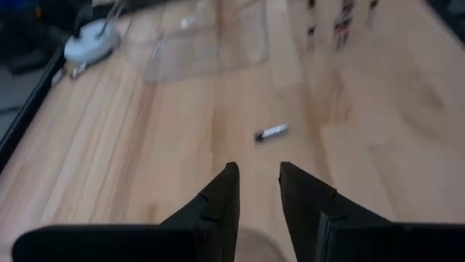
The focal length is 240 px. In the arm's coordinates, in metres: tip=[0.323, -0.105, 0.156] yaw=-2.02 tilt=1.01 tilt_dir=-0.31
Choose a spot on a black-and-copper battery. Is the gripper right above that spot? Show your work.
Black-and-copper battery: at (278, 130)
Going straight down, the gripper lands at: (279, 245)
Gap right in the picture ≈ 0.015 m
Gap up in the picture ≈ 0.133 m
Picture right, in the arm's axes = (cos(yaw), sin(yaw)) = (cos(-2.02), sin(-2.02)) = (-0.434, -0.901)
Picture up, in the arm's axes = (-sin(yaw), cos(yaw)) = (0.901, -0.434)
Move = gap right × picture right + gap up × picture up = 0.015 × (-0.434, -0.901) + 0.133 × (0.901, -0.434) = (0.113, -0.071) m
Goal = tip + move = (0.323, -0.105) + (0.113, -0.071) = (0.436, -0.176) m
Distance to move = √(0.113² + (-0.071)²) = 0.133 m
Lined up (within 0.02 m)? 0.133 ≥ 0.02, so no
